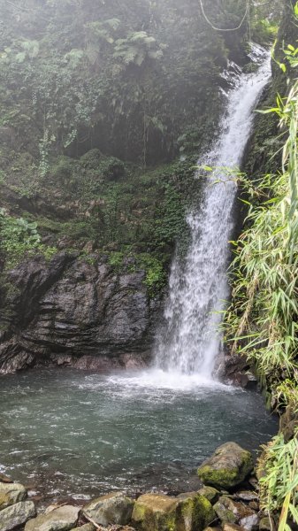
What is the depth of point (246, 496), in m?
4.45
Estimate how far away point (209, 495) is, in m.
4.41
